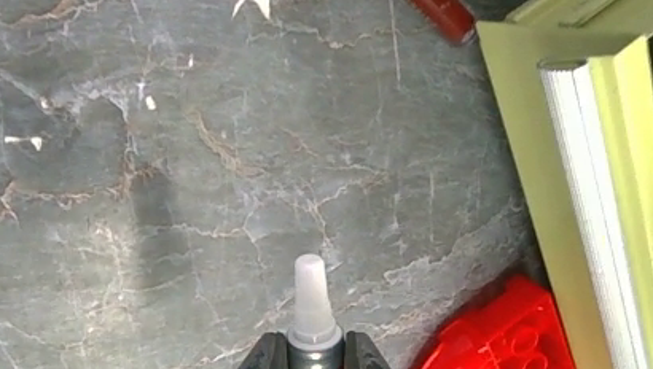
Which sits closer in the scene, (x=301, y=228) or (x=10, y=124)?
(x=10, y=124)

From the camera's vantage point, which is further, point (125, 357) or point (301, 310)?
point (125, 357)

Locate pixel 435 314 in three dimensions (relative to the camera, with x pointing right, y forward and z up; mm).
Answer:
(43, 266, -51)

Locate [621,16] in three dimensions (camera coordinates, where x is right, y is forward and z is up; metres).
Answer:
(0.075, 0.179, 0.042)

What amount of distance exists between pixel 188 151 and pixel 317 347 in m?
0.089

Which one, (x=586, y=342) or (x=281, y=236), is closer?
(x=281, y=236)

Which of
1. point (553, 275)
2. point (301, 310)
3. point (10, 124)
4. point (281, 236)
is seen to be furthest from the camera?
point (553, 275)

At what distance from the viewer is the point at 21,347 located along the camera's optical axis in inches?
7.46

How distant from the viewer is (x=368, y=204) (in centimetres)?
23.6

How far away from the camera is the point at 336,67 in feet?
0.711

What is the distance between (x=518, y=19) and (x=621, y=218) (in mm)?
62

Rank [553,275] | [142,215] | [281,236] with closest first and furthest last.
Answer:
[142,215]
[281,236]
[553,275]

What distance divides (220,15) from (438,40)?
0.249ft

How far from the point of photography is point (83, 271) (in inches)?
7.59

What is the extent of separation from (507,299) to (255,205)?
0.112 metres

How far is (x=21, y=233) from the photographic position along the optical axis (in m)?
0.182

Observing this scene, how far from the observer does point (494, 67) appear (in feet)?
0.700

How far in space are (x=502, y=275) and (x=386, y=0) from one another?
0.404 feet

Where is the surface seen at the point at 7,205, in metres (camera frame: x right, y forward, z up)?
(-0.083, 0.179, -0.006)

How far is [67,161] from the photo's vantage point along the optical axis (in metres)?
0.184

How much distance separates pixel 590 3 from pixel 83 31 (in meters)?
0.132

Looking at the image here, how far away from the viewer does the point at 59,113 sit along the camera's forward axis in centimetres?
18.0

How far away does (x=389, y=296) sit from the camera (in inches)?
9.90
